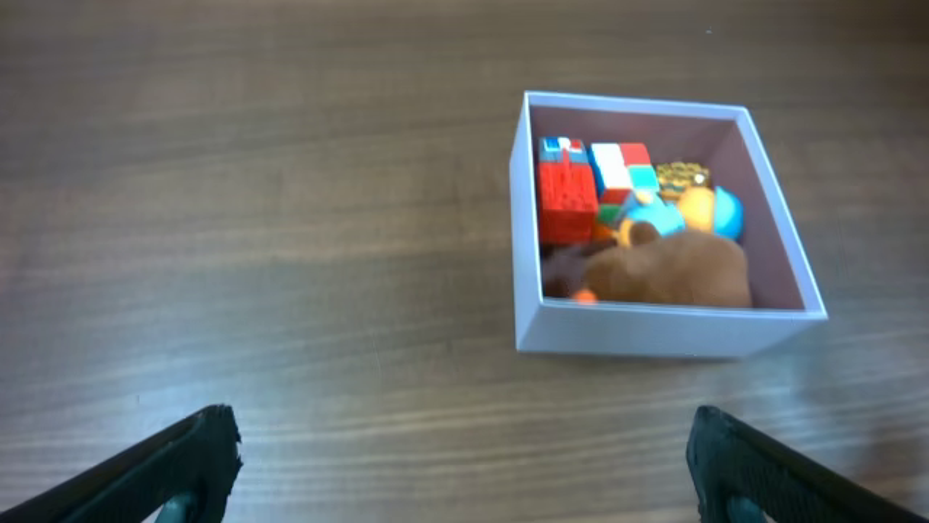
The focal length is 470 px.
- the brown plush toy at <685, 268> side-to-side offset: right: 149 mm
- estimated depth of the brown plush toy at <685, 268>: 318 mm
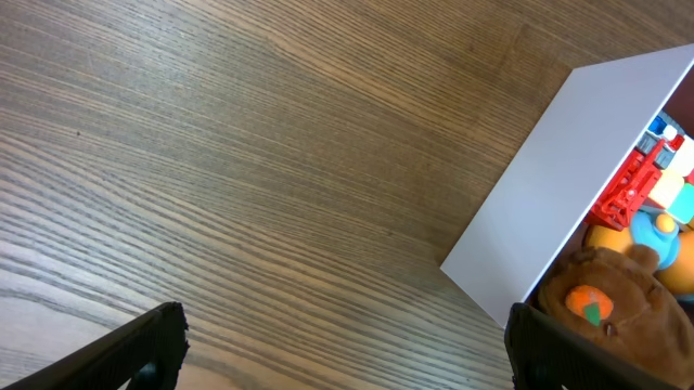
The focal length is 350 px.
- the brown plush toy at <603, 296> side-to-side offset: right: 157 mm
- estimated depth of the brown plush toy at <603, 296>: 213 mm
